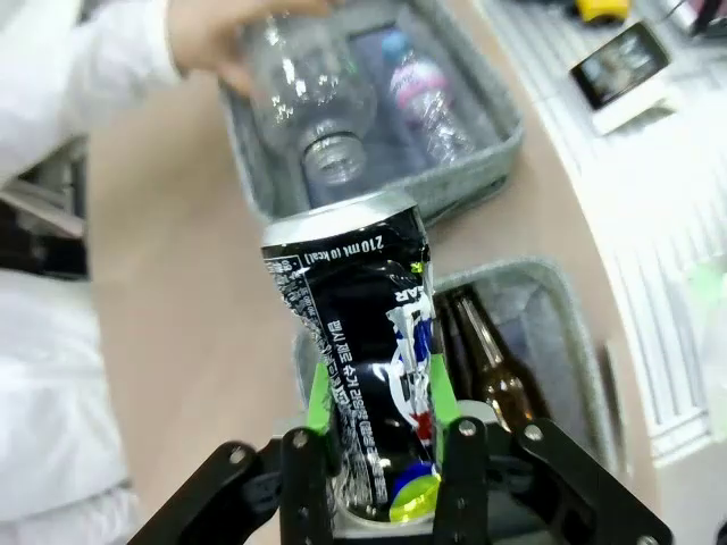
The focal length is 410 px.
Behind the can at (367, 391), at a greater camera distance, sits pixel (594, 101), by 33.7 cm.
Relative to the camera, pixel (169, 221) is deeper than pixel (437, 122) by 12.4 cm.
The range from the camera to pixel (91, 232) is 50.7 cm.
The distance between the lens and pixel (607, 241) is 46.4 cm.
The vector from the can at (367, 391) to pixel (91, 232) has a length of 56.4 cm.
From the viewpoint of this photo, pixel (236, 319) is 42.3 cm away.
